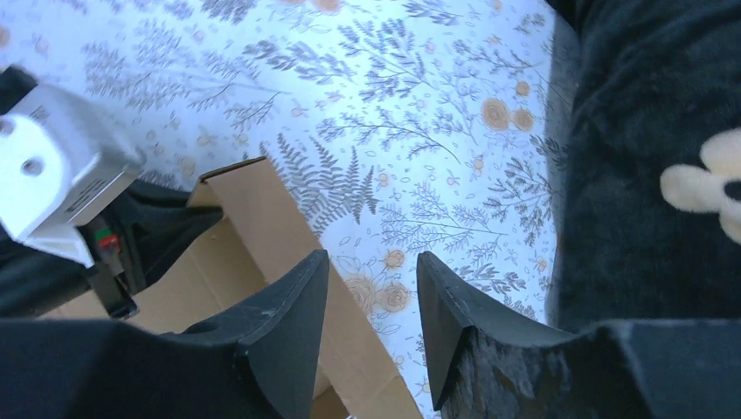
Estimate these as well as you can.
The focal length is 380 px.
(1) Determine the left-right offset of the flowered table cover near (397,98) from the fingertips. Report lengths in cm.
Solution: right: 2.5 cm
(2) Robot, how far forward along the tool axis is the box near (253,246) from your fingertips? Report lengths in cm.
Solution: 5.3 cm
(3) The box, relative to the gripper: left side or right side?
Solution: left
(4) Quick check: fingertips to the flowered table cover, along the approach axis, how far? Report lengths in cm.
Solution: 27.0 cm
